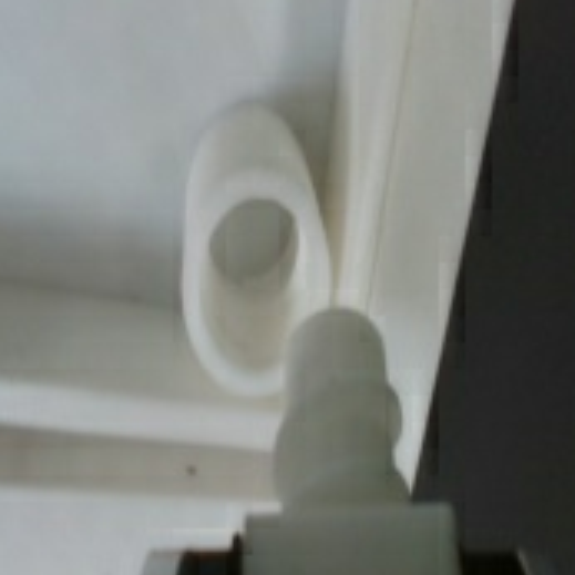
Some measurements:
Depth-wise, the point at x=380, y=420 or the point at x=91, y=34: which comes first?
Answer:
the point at x=380, y=420
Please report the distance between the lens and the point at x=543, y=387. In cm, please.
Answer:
17 cm
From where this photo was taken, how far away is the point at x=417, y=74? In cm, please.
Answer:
11 cm
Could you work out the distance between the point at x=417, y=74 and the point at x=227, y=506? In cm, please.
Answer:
7 cm
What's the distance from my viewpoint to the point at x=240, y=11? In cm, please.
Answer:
13 cm
